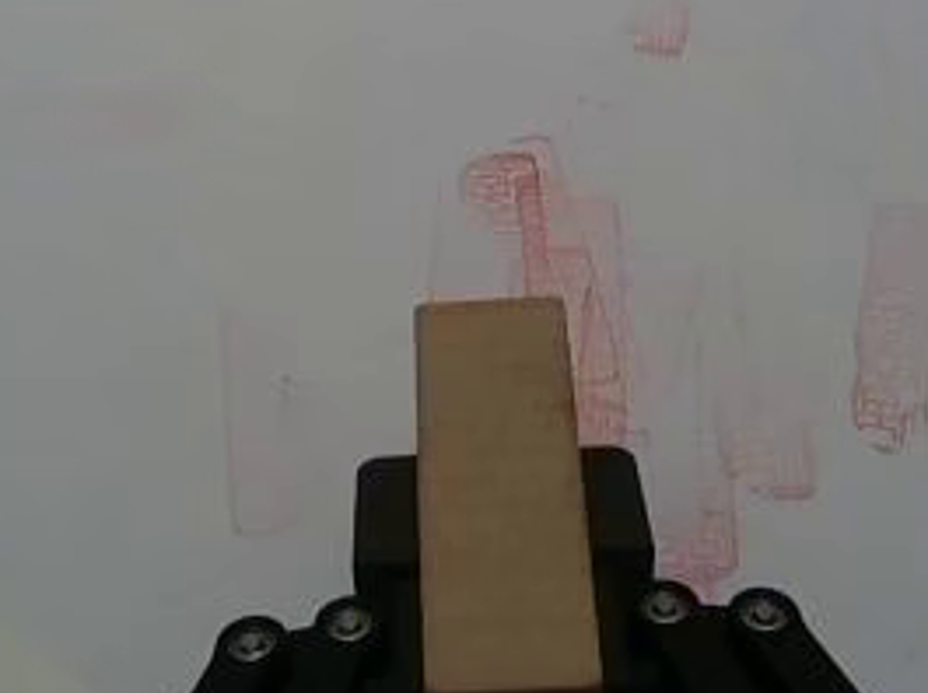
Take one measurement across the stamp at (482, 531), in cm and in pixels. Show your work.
Real size ≈ 1.8 cm
Opposite edges: (418, 535), (590, 526)
Size in the image = √((590 - 418)² + (535 - 526)²) = 172 px
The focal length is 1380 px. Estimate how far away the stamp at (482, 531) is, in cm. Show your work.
Depth = focal length · real size / size in the image = 1380 · 1.8 / 172 = 14.4 cm
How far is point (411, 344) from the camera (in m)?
0.195
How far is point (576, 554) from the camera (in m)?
0.146
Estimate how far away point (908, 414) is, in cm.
19.0
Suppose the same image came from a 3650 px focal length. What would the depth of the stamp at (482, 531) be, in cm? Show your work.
Depth = focal length · real size / size in the image = 3650 · 1.8 / 172 = 38.2 cm
